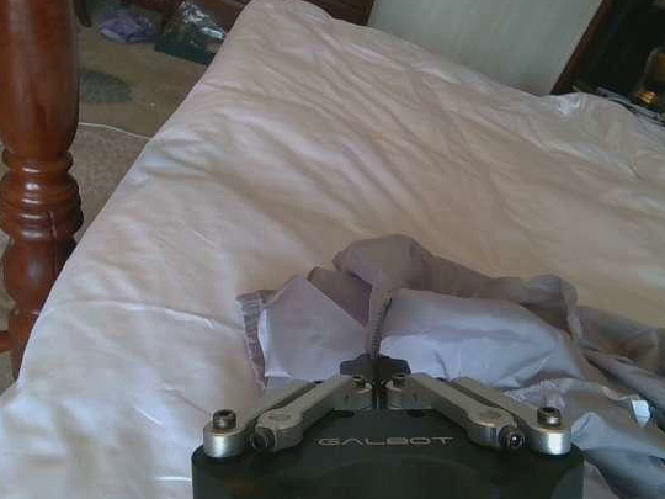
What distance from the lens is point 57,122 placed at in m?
0.602

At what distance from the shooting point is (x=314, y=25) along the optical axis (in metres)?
1.381

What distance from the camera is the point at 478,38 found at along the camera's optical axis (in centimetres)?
346.8

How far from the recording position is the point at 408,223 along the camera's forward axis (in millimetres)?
623

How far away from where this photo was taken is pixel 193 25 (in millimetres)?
2831

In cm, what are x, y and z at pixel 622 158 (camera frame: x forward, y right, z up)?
(129.0, 78.5, 24.7)

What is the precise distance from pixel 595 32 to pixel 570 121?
2.345 m

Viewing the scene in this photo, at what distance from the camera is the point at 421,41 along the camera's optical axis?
3437 millimetres

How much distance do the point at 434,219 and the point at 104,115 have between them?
1692 mm

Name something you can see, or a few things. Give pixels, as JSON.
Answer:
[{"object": "clothes", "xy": [466, 338]}]

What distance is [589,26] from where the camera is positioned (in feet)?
11.168

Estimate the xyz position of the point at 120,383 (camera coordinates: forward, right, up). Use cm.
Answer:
(29.9, -13.0, -8.3)

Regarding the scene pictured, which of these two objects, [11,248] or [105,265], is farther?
[11,248]

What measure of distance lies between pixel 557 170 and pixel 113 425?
0.973 m

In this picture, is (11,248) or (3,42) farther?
(11,248)

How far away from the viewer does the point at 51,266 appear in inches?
27.56

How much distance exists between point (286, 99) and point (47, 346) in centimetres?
61.3

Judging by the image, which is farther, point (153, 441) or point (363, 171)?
point (363, 171)
